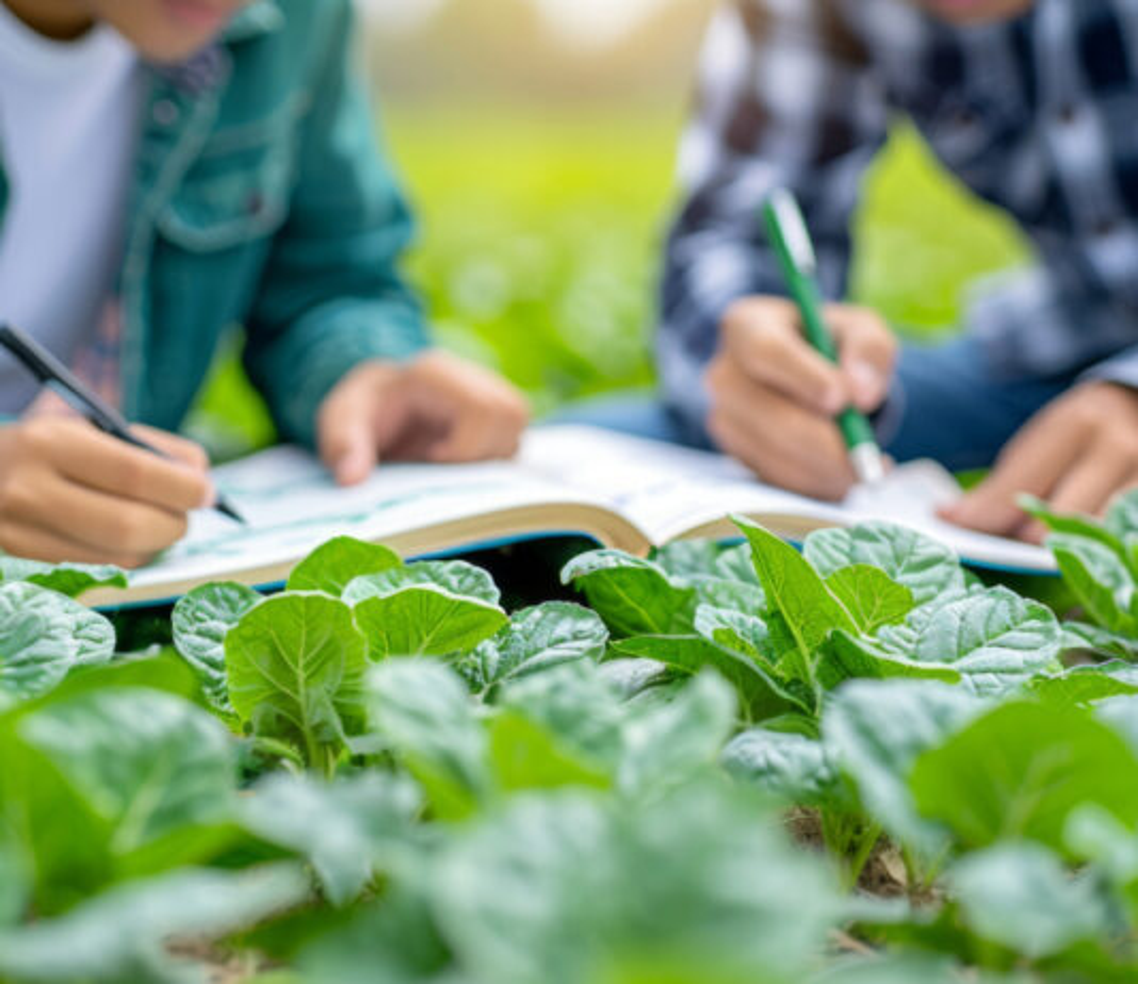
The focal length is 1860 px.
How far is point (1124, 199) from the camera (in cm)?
104.3
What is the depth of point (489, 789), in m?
0.495
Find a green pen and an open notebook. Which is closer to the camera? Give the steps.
Green pen: pixel (815, 322), depth ≈ 88.2 cm
Open notebook: pixel (527, 503), depth ≈ 70.4 cm
Depths: 70.4 < 88.2
Closer to the camera: open notebook
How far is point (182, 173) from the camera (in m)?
1.026
